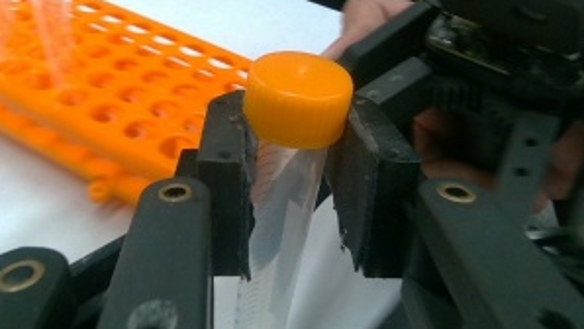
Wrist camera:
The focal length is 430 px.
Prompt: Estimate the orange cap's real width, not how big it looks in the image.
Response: 2cm

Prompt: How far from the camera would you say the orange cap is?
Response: 9cm

